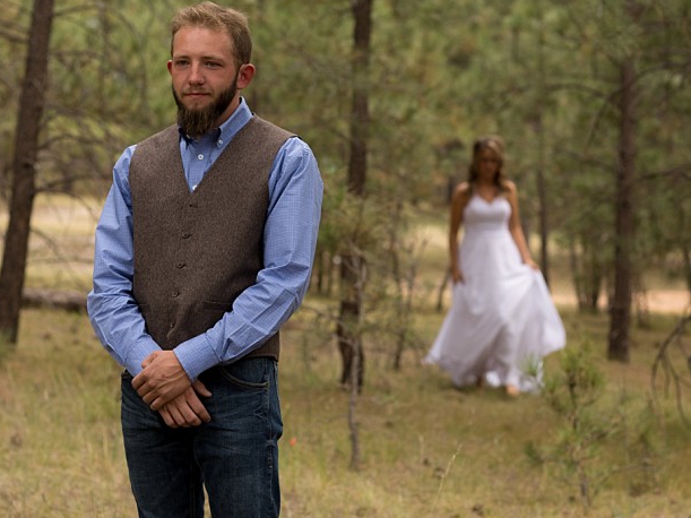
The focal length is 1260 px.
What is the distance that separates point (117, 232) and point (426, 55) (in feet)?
61.0

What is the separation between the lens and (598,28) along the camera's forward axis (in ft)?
26.5

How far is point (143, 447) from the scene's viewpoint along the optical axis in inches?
133

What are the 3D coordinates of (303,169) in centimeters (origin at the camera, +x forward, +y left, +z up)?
(333, 11, 24)

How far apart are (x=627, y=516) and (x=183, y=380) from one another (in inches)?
147

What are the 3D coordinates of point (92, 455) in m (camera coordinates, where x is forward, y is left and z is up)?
(6.84, 1.38, -1.07)

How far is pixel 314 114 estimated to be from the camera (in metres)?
10.2

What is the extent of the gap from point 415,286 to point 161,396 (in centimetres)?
594

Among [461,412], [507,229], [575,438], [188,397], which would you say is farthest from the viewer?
[507,229]

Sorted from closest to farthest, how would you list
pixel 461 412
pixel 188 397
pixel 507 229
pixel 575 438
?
pixel 188 397, pixel 575 438, pixel 461 412, pixel 507 229

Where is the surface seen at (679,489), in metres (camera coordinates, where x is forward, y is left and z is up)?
(7.14, -1.88, -1.30)

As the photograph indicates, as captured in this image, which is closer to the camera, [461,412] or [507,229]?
[461,412]

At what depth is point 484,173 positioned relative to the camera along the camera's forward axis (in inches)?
433

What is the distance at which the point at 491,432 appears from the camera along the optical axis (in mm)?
8738

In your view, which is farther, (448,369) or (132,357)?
(448,369)

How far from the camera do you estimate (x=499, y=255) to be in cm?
1102

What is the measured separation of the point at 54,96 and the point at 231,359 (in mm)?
7802

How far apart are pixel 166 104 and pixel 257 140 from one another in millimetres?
7023

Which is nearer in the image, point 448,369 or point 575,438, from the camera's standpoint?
point 575,438

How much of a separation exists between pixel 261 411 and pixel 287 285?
1.14 feet

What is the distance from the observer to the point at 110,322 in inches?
132

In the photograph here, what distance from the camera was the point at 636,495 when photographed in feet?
22.8

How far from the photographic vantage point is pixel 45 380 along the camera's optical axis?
365 inches
